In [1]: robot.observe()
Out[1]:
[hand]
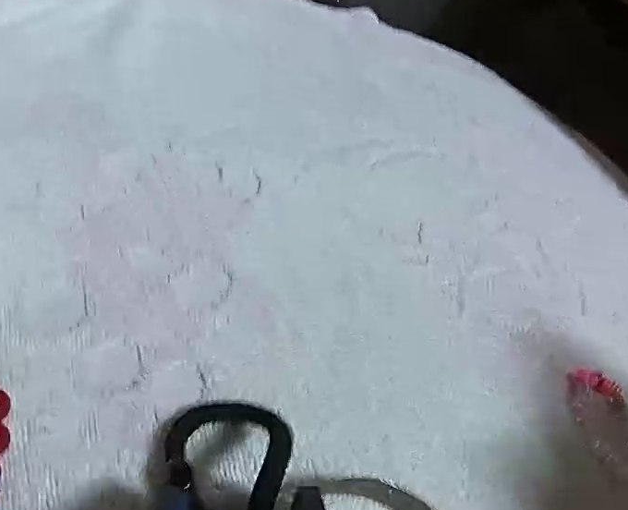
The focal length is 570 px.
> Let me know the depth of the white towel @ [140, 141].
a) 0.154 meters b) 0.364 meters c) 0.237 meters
c)
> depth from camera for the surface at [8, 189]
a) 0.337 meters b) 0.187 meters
b)
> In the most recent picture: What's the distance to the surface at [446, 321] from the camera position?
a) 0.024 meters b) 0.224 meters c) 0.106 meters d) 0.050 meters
b)
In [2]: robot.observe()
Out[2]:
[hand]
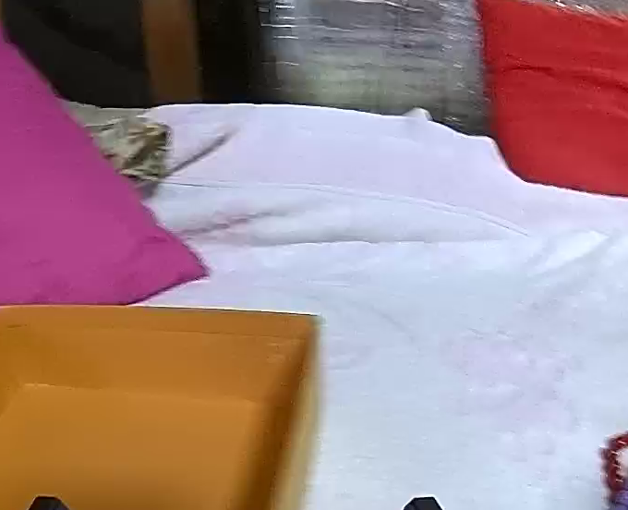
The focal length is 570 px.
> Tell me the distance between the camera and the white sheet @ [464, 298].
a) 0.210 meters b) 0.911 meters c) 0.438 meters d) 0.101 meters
c)
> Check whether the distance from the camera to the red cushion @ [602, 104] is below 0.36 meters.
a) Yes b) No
b)
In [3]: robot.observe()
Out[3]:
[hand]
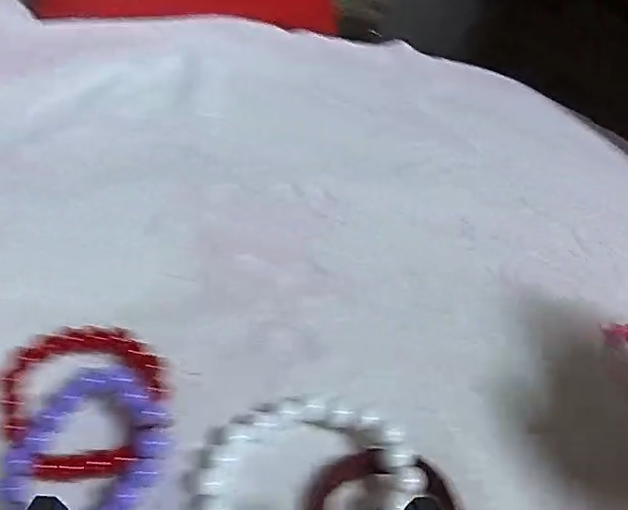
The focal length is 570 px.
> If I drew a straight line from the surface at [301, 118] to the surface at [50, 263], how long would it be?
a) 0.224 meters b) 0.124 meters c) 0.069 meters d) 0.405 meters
a)
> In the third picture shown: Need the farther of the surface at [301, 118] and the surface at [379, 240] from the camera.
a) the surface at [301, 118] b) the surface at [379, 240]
a)
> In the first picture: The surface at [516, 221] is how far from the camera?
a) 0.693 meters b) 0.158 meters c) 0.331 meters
c)
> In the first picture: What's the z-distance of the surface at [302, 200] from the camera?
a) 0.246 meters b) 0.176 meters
a)
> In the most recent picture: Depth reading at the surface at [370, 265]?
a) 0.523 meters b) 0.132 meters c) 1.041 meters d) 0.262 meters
d)
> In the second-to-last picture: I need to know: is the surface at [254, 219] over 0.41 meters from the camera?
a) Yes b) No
a)
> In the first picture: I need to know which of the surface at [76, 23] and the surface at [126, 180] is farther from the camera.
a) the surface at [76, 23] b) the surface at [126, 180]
a)
